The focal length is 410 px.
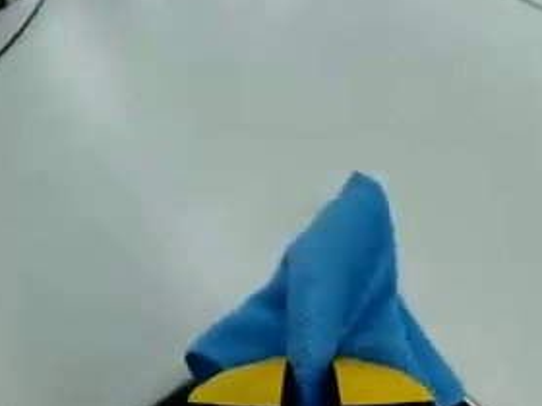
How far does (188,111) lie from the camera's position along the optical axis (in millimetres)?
228

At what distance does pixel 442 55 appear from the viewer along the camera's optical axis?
0.230m

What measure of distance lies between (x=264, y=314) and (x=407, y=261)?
64mm

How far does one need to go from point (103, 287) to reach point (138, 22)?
245 millimetres

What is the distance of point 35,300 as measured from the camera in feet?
0.547

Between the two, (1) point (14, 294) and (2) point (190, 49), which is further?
(2) point (190, 49)

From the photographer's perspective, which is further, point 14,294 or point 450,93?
point 450,93

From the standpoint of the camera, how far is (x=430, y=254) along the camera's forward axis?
15.5cm

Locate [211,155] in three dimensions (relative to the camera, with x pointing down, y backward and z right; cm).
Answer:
(-2.4, -20.4, -3.0)

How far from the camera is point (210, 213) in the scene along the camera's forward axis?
0.183m

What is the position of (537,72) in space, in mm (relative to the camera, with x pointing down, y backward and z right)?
(-81, -211, 169)

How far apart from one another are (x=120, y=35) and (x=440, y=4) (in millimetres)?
260

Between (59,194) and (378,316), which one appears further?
(59,194)

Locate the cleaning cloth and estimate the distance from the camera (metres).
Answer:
(337,287), 0.117 metres

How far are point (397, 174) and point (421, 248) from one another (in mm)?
39

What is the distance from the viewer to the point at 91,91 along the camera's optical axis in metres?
0.259

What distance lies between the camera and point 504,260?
14.7 centimetres

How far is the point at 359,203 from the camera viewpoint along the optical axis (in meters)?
0.130
